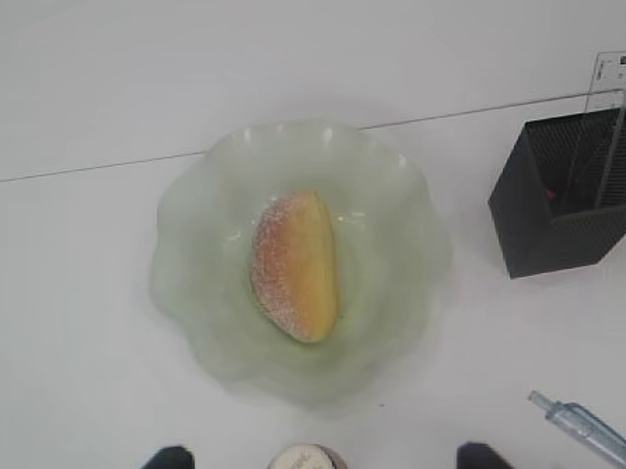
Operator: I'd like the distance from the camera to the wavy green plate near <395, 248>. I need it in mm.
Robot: Approximately 536 millimetres.
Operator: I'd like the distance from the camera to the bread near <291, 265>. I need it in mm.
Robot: Approximately 485 millimetres.
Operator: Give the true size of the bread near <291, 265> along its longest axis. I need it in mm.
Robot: Approximately 107 millimetres.
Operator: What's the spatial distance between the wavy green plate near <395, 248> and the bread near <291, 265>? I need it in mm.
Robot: Approximately 96 millimetres.
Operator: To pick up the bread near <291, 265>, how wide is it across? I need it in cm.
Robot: Approximately 6.1 centimetres.
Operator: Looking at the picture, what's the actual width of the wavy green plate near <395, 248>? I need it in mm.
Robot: Approximately 214 millimetres.
